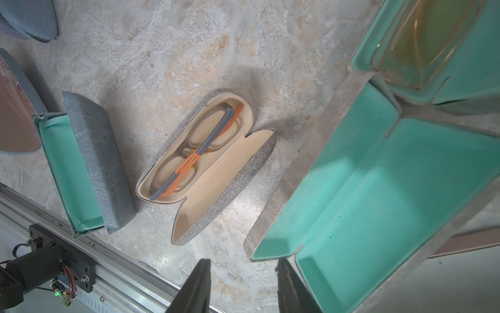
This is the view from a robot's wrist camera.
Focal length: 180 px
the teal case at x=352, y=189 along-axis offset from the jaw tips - 8 cm
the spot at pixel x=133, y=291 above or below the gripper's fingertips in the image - Below
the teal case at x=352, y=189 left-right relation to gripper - Right
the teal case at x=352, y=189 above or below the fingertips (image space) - Above
